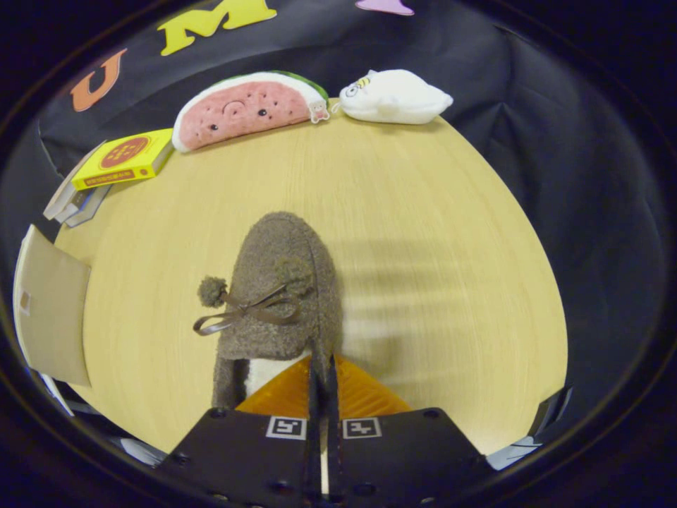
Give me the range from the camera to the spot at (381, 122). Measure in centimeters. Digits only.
34.5
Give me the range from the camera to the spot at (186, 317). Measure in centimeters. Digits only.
17.7
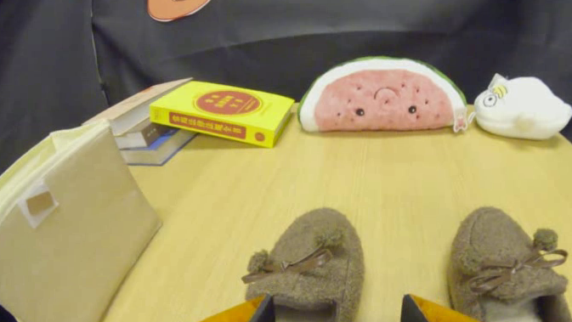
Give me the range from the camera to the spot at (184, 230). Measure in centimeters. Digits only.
31.6
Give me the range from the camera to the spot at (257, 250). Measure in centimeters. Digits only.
26.6
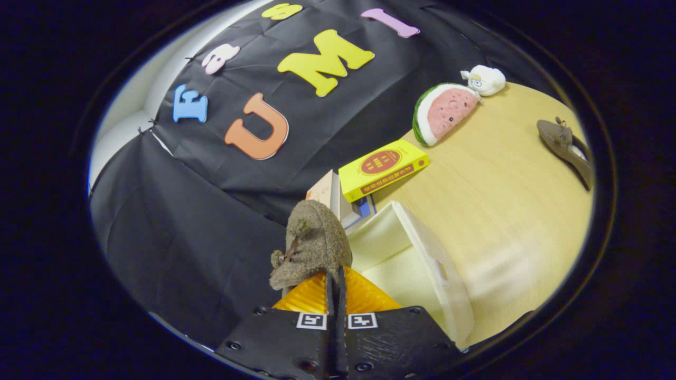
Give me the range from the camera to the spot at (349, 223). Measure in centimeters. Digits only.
47.6
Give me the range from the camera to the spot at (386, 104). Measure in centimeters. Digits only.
64.3
